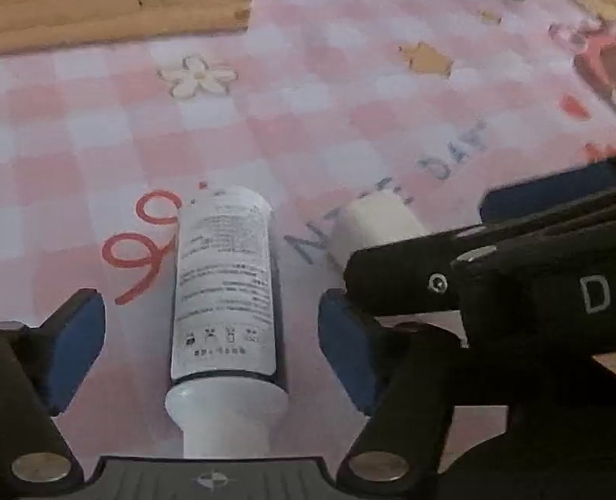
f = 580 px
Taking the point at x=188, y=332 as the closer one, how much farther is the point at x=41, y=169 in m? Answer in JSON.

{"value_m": 0.059}

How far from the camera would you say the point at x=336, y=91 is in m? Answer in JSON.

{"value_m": 0.282}

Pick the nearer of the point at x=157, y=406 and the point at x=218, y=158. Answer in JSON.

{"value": "point at x=157, y=406"}

